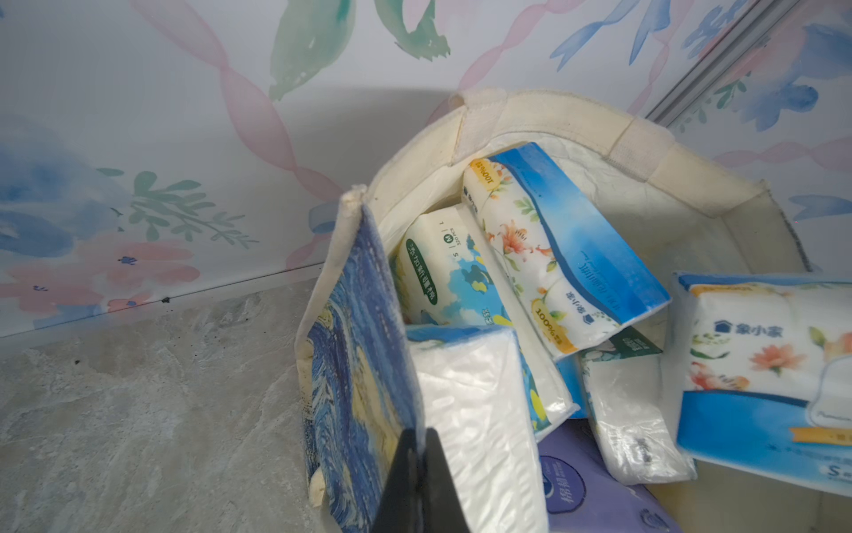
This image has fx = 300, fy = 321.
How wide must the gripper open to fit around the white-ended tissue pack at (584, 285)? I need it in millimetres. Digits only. 72
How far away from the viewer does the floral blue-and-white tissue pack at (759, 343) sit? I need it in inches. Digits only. 5.7
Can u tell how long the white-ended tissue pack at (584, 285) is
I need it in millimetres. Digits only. 130
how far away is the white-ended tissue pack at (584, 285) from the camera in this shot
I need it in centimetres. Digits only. 17.1
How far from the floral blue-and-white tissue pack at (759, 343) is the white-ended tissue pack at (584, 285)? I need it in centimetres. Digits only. 8.0
